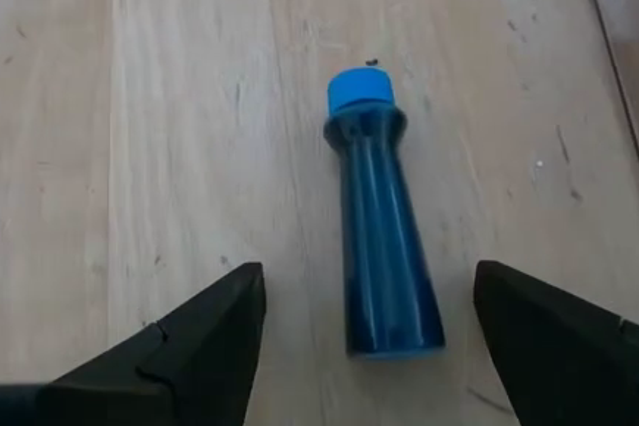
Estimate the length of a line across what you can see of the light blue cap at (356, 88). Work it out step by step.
Actual size ≈ 1.5 cm
Endpoints: (327, 94), (389, 83)
Size in pixels = √((389 - 327)² + (94 - 83)²) = 63 px
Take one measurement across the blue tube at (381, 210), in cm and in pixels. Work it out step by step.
Actual size ≈ 6.4 cm
Endpoints: (367, 68), (397, 358)
Size in pixels = √((397 - 367)² + (358 - 68)²) = 292 px
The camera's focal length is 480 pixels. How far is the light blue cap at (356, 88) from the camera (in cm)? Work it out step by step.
Depth = focal length × actual size / size in pixels = 480 × 1.5 / 63 = 11.4 cm
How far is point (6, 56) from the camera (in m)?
0.130
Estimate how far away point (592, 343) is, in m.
0.067
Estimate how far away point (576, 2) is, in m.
0.136
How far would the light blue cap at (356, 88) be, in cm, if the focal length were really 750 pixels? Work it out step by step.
Depth = focal length × actual size / size in pixels = 750 × 1.5 / 63 = 17.9 cm
